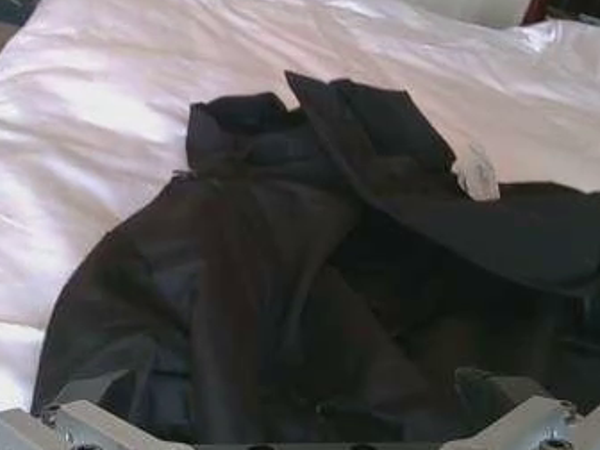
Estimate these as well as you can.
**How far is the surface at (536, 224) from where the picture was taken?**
Looks like 19.2 inches.

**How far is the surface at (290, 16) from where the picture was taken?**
Looks like 47.2 inches.

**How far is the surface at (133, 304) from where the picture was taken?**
Looks like 13.8 inches.

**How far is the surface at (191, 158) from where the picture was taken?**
Looks like 24.0 inches.

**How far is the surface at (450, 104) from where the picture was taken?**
Looks like 39.4 inches.

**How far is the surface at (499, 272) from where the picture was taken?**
Looks like 18.8 inches.

